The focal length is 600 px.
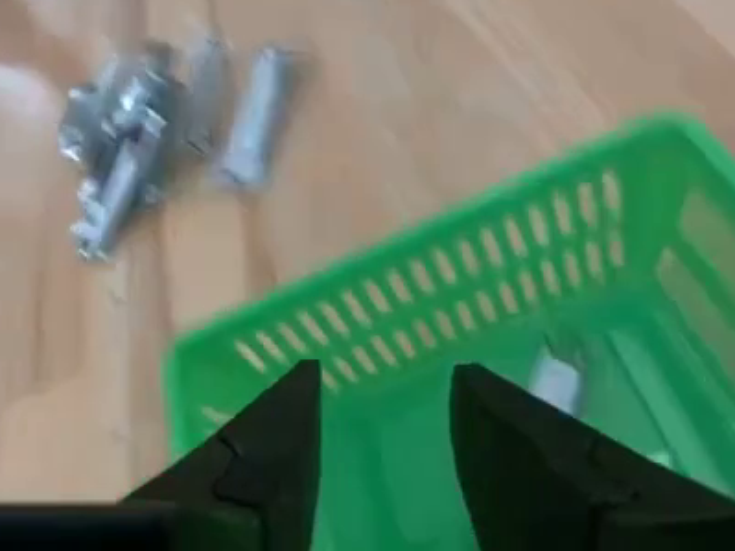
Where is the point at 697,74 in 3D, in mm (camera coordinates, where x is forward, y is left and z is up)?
(219, -117, 71)

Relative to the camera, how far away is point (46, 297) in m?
0.271

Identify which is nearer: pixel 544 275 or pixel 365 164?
pixel 544 275

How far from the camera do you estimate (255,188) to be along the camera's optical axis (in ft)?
0.857

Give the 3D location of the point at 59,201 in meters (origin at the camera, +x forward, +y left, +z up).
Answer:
(0.302, 0.163, 0.039)

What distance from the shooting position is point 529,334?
0.184 meters

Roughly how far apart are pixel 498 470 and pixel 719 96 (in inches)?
7.36

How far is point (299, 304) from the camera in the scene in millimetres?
158

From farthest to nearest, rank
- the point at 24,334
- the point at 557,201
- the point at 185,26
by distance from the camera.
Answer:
1. the point at 185,26
2. the point at 24,334
3. the point at 557,201

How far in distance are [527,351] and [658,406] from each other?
0.038 meters

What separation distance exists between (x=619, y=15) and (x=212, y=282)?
0.643ft

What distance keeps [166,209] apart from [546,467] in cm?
24.1

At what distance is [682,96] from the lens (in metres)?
0.217

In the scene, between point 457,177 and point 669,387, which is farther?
point 457,177

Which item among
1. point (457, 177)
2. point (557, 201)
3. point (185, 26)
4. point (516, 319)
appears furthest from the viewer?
point (185, 26)

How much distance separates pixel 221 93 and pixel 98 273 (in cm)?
11.1

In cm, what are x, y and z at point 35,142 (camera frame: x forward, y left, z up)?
(33.7, 19.7, 7.9)

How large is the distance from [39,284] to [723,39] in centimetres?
30.6

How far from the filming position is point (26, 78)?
377mm

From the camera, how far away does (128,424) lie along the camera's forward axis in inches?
8.76

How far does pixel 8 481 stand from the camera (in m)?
0.228

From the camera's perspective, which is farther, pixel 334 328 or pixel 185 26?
pixel 185 26

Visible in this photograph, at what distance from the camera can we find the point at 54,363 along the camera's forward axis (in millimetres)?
250
